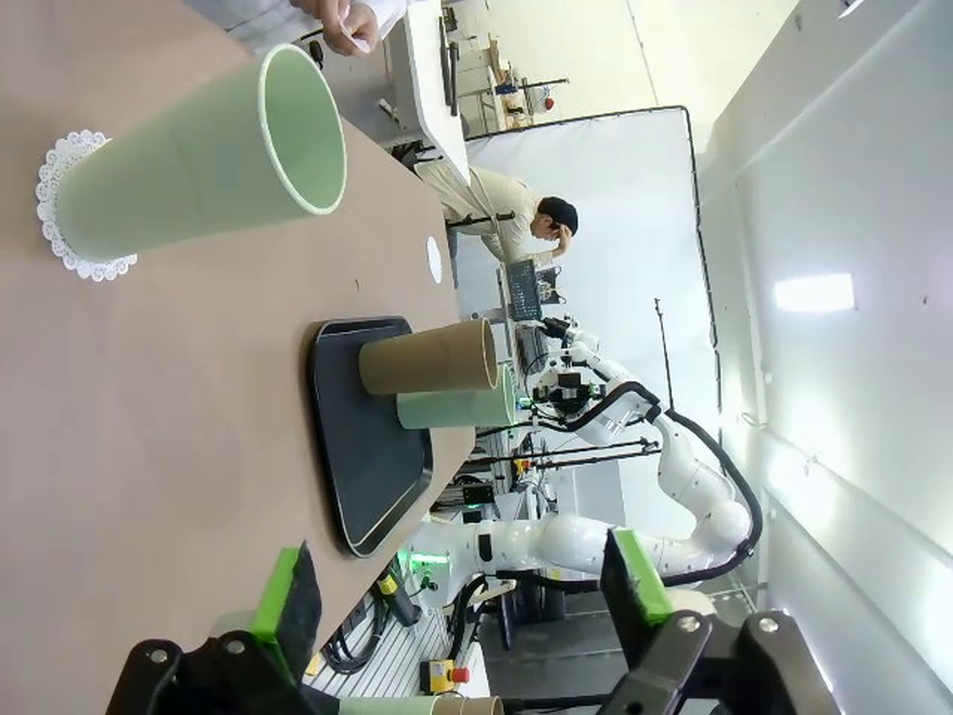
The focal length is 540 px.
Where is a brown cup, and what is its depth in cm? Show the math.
Pixel: (454, 356)
Endpoints: (424, 331), (430, 390)
Apparent size = √((430 − 424)² + (390 − 331)²) = 59 px
Real size ≈ 6.9 cm
Depth = focal length × real size ÷ apparent size = 540 × 6.9 ÷ 59 = 63.2 cm
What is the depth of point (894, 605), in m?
1.94
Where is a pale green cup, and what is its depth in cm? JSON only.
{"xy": [246, 155], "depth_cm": 19.9}
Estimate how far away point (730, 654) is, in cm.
8.3
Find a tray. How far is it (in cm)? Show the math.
Pixel: (378, 462)
Endpoints: (349, 319), (389, 532)
Apparent size = √((389 − 349)² + (532 − 319)²) = 217 px
Real size ≈ 26.3 cm
Depth = focal length × real size ÷ apparent size = 540 × 26.3 ÷ 217 = 65.4 cm
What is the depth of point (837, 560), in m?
2.57
